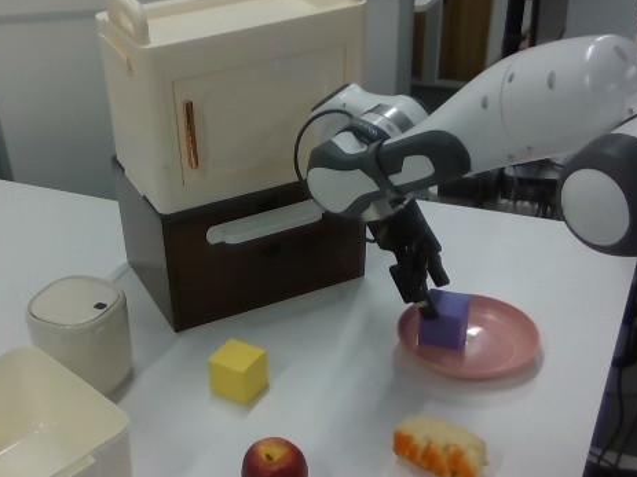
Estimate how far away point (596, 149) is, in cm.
68.9
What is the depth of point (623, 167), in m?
0.668
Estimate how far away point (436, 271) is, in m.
1.260
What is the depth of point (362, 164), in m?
0.962
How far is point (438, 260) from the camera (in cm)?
124.8
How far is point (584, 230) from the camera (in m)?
0.706
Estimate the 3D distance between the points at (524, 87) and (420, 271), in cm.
43.1
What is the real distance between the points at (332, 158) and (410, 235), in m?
0.222
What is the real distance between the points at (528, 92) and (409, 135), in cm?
15.0
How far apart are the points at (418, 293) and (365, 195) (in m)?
0.228
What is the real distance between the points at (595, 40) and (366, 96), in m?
0.365
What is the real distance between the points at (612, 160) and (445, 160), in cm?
21.3
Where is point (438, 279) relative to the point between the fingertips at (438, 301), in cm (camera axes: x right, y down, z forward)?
0.9, -3.2, 3.1
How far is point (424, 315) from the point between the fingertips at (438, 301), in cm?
5.8
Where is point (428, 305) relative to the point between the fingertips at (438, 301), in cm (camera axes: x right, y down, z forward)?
-2.8, 0.4, -5.1
